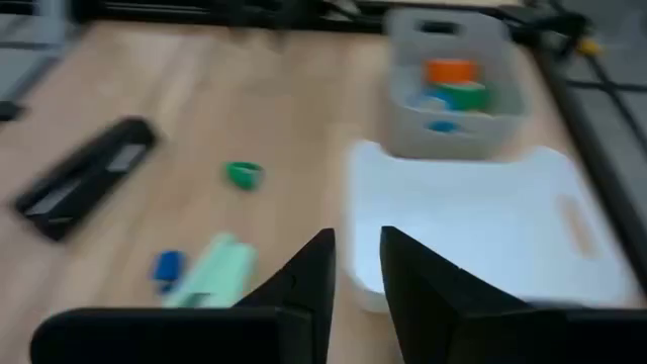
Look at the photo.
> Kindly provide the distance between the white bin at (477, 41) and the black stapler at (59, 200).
0.523 m
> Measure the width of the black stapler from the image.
0.053 m
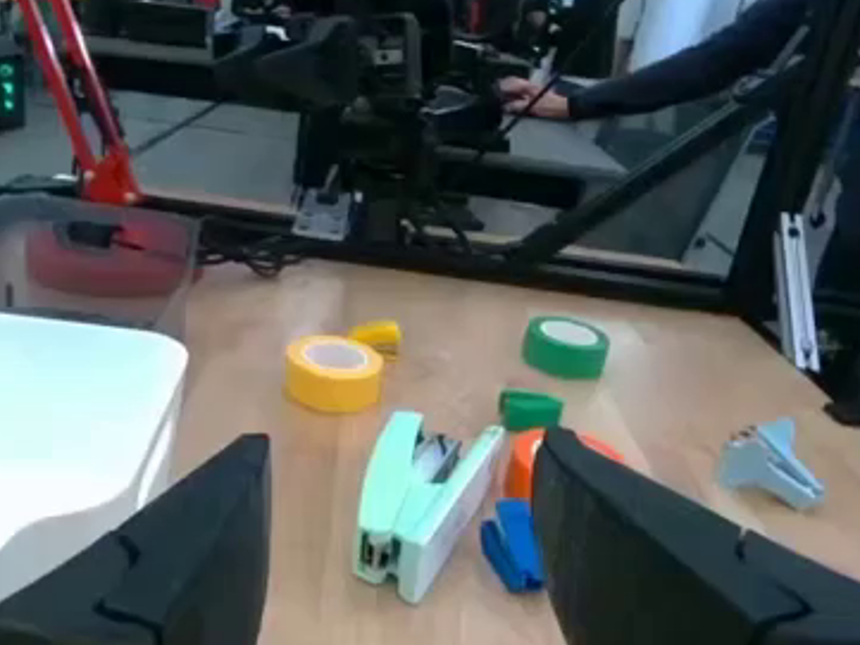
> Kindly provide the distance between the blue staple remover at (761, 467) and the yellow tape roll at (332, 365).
0.259 m
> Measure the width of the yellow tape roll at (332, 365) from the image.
0.057 m
